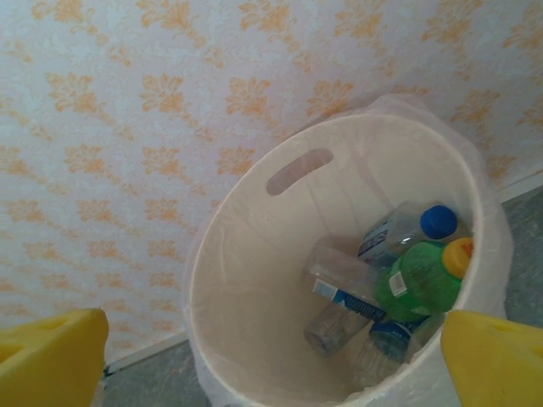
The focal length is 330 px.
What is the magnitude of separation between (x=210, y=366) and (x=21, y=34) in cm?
34.5

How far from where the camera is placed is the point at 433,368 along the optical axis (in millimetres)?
181

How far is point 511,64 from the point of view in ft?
1.222

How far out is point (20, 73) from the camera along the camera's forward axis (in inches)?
13.13

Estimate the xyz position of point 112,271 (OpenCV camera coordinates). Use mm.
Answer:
(-290, 127, 589)

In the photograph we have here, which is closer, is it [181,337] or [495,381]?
[495,381]

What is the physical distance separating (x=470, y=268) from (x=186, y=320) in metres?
0.236

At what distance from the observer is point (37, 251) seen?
0.531 metres

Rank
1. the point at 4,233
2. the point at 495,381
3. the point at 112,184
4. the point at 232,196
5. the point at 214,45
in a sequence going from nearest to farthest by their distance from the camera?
1. the point at 495,381
2. the point at 214,45
3. the point at 232,196
4. the point at 112,184
5. the point at 4,233

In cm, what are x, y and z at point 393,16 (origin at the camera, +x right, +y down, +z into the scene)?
(11.7, -18.3, 32.6)

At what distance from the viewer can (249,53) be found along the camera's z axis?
1.116 ft

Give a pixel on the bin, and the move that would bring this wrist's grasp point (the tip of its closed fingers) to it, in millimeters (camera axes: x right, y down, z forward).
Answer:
[246, 281], offset (-34, 59, 294)

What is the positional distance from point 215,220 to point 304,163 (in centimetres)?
12.1

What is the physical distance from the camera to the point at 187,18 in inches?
12.26

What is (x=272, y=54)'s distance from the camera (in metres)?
0.343

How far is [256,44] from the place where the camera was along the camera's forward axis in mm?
335

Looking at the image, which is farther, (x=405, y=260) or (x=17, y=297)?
(x=17, y=297)

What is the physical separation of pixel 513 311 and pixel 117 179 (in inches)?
21.07
